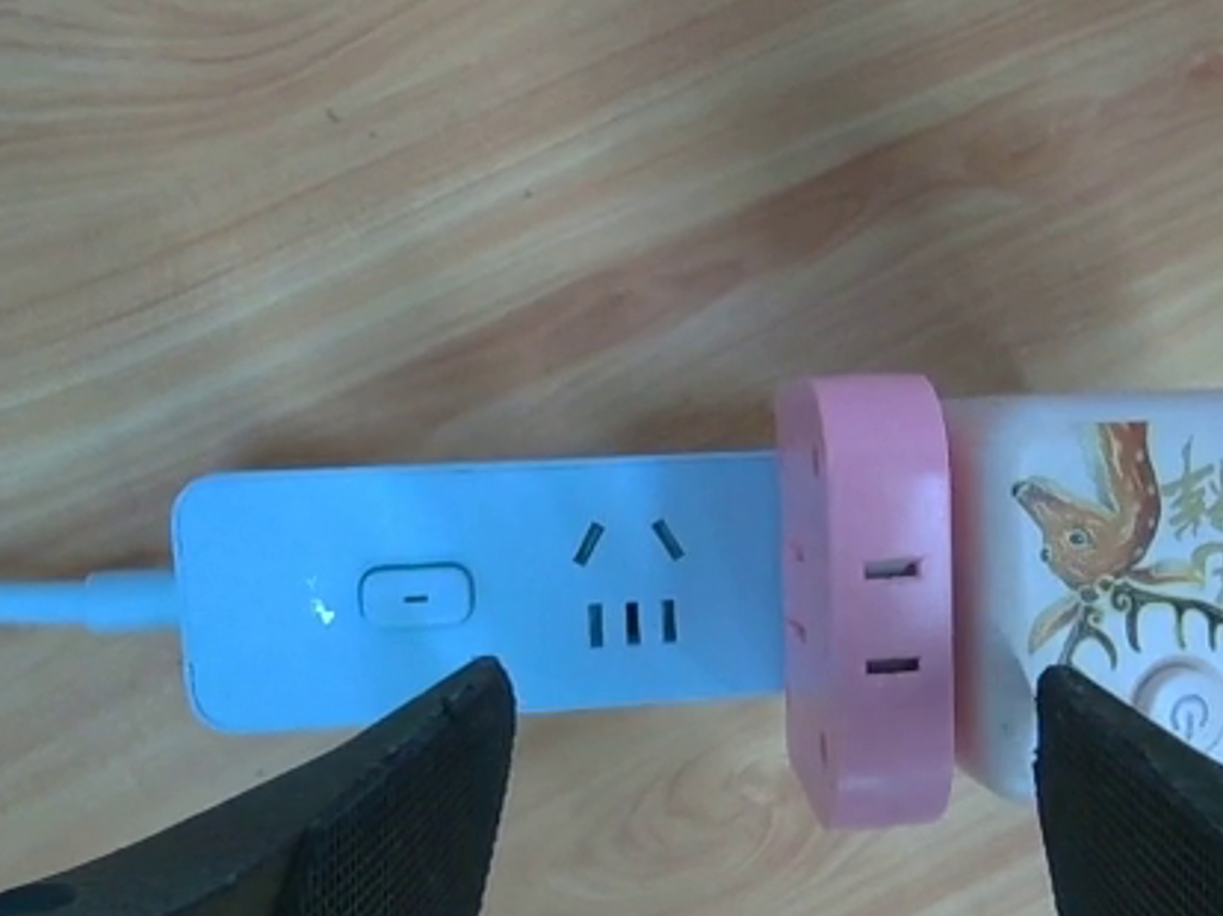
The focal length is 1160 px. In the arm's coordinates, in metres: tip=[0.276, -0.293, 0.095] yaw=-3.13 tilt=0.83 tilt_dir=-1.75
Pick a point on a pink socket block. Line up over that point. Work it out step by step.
Pink socket block: at (861, 438)
Where the gripper would land: (710, 649)
Offset right in the picture ≈ 0.012 m
Offset up in the picture ≈ 0.035 m
Picture right, in the arm's axes = (cos(yaw), sin(yaw)) = (cos(-3.13), sin(-3.13)) = (-1.000, -0.012)
Picture up, in the arm's axes = (-sin(yaw), cos(yaw)) = (0.012, -1.000)
Move = offset right × picture right + offset up × picture up = 0.012 × (-1.000, -0.012) + 0.035 × (0.012, -1.000) = (-0.012, -0.035) m
New position = tip + move = (0.276, -0.293) + (-0.012, -0.035) = (0.264, -0.328) m
Distance to move = √((-0.012)² + (-0.035)²) = 0.037 m
Lined up before the move (within 0.02 m)? 0.037 ≥ 0.02, so no
